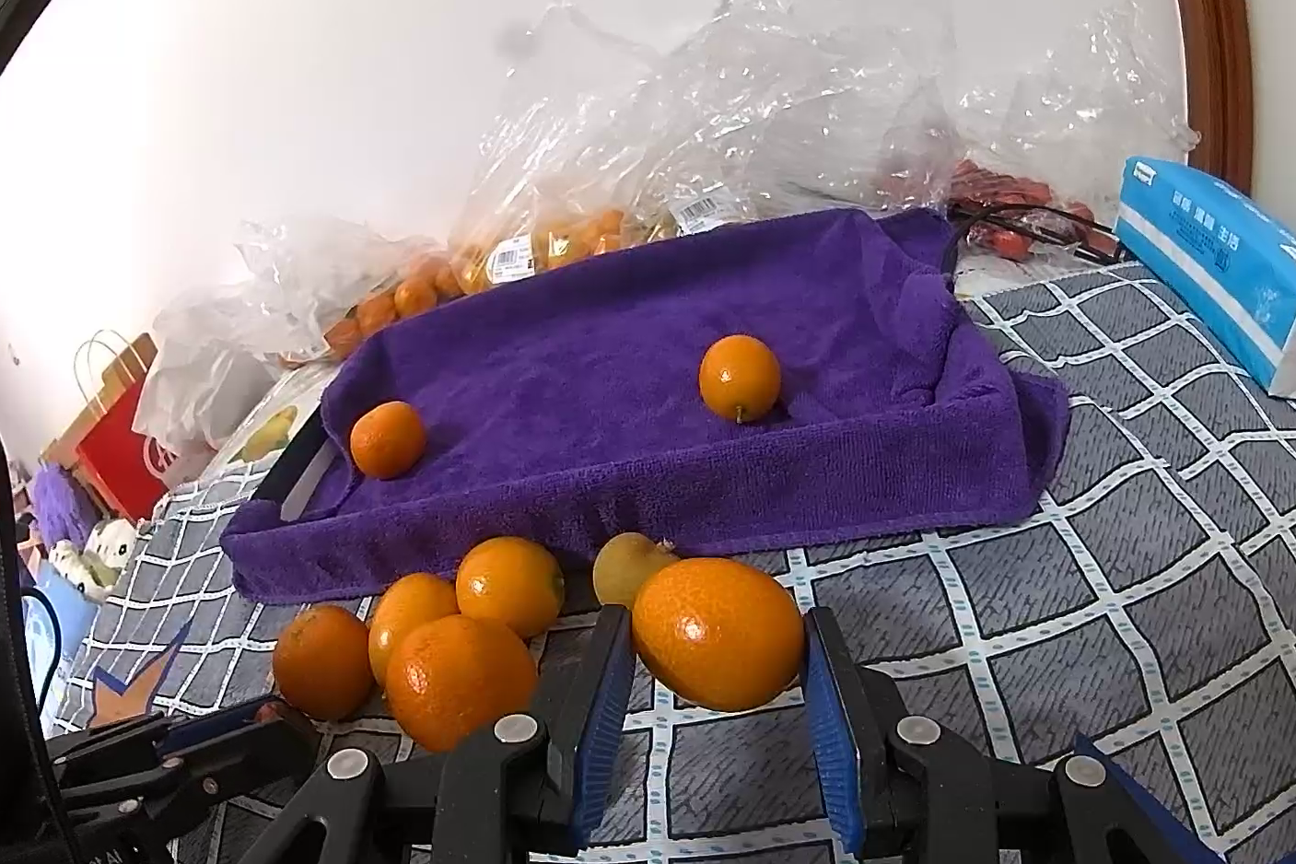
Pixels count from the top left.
To place the blue tissue pack at [1169, 222] at the large orange at [718, 630], which direction across the image would it travel, left or right?
=> Left.
Is the blue tissue pack at [1169, 222] supposed to come closer to the camera or go farther from the camera to get to the large orange at [718, 630]?
=> Closer.
Is the large orange at [718, 630] less than 70mm wide from edge to edge? (Y/N)
=> Y.
Does the blue tissue pack at [1169, 222] appear to the left or to the right of the yellowish fruit at [626, 559] in the frame?
=> Right.
Thinking about the large orange at [718, 630], would the yellowish fruit at [626, 559] need to go farther away from the camera or closer to the camera to end up in the same spot?
=> Closer.
Image-space vertical direction needed to move the blue tissue pack at [1169, 222] onto the large orange at [718, 630]: up or down?
=> Down.
